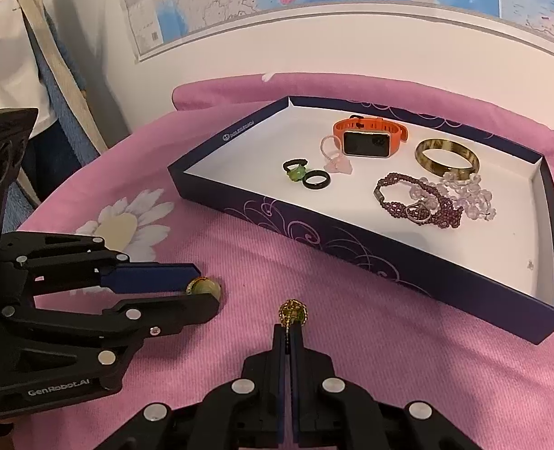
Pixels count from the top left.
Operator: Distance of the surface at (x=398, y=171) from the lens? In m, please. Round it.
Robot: 0.22
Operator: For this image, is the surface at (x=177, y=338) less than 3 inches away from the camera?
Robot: no
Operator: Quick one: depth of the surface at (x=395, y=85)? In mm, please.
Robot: 300
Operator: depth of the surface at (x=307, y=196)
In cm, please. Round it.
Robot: 21
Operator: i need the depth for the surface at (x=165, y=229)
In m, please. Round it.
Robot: 0.22
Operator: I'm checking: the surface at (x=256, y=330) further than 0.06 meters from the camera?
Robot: yes
